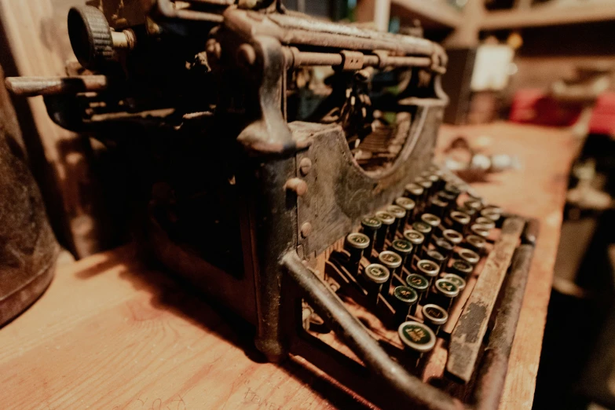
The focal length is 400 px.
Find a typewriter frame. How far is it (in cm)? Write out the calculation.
Pixel: (315, 192)
Edge pixels: (228, 8), (417, 404)
Size in pixels = sqrt((417 - 228)^2 + (404 - 8)^2) = 439 px
Actual size: about 28.0 cm
Distance from the camera = focal length * actual size / size in pixels = 400 * 28.0 / 439 = 25.5 cm
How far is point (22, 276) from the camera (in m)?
0.313
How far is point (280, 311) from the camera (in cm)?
26.5
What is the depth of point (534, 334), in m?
0.303
